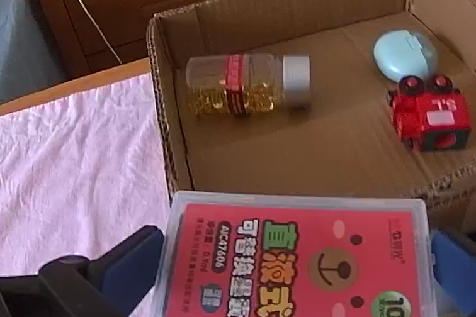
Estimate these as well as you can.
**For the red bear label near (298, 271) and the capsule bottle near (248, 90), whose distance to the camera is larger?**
The capsule bottle.

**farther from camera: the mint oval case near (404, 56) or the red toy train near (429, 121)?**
The mint oval case.

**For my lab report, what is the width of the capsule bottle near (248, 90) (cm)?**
4.5cm.

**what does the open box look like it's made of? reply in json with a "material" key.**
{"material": "corrugated cardboard"}

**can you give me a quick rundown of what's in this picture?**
a gripper is holding a clear plastic case with a red bear label in front of an open cardboard box. inside the box there's a clear bottle with yellow bits in it, a small red toy vehicle and a pale mint rounded case. a light pink cloth is spread out on the left.

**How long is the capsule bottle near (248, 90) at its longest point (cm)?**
9.0cm.

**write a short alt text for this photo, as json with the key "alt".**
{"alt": "a gripper holding a clear case with a red bear label near an open cardboard box of small items"}

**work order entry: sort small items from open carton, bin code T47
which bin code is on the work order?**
the bin code is T47.

